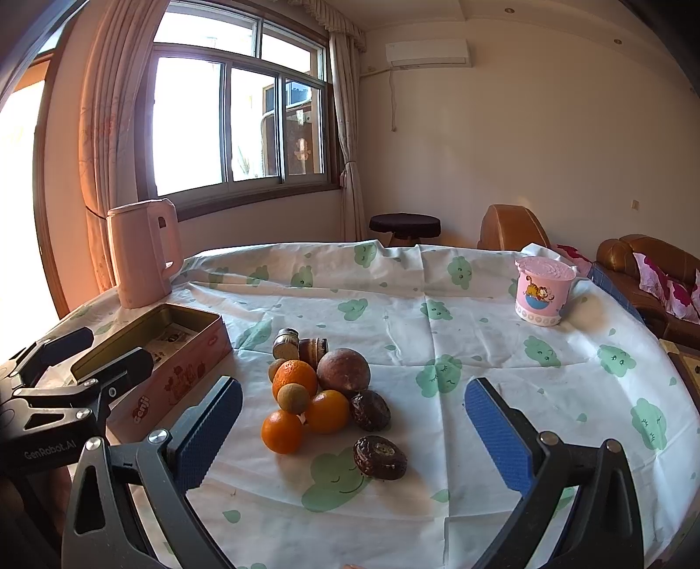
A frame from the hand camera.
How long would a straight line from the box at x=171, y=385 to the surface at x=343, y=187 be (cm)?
239.2cm

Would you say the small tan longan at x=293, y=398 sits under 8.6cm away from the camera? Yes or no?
no

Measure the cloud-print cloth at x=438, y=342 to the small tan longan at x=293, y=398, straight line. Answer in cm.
19.4cm

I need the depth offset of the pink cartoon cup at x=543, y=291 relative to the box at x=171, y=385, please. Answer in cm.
9.3cm

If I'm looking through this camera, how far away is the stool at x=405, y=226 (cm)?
199.8cm

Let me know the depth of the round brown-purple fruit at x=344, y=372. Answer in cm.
22.6cm

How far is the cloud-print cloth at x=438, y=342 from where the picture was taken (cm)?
31.4cm

